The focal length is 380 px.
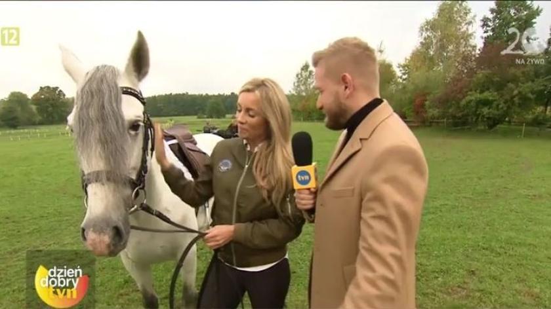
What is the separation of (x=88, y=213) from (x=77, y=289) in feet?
9.24

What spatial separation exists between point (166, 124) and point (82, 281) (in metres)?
1.85

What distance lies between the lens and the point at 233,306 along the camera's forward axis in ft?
6.72

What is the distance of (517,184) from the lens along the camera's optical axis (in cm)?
751

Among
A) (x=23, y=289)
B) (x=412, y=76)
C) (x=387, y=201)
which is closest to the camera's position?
(x=387, y=201)

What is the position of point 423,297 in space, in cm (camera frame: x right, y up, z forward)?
(147, -142, 378)

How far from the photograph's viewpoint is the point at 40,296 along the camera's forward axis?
3.86m

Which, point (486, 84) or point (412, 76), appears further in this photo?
point (412, 76)

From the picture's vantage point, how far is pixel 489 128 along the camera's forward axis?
6.85m

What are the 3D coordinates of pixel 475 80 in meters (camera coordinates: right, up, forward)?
(3.10, 1.14, 5.91)

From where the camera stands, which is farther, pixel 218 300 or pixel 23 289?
pixel 23 289

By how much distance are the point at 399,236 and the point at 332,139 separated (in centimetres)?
1817

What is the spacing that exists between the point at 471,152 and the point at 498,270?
569 cm

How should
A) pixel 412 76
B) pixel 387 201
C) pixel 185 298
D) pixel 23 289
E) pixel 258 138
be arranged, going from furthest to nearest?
pixel 412 76 → pixel 23 289 → pixel 185 298 → pixel 258 138 → pixel 387 201

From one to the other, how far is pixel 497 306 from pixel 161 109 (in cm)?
381

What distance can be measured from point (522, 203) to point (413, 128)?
3.00m

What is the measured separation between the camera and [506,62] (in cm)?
522

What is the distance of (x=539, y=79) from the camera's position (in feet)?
15.0

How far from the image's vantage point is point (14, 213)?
5.80 metres

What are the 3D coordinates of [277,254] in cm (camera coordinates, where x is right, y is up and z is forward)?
(1, -52, 197)

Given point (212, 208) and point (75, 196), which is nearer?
point (212, 208)

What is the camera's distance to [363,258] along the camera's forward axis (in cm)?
114

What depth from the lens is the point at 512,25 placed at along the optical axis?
4.97 m
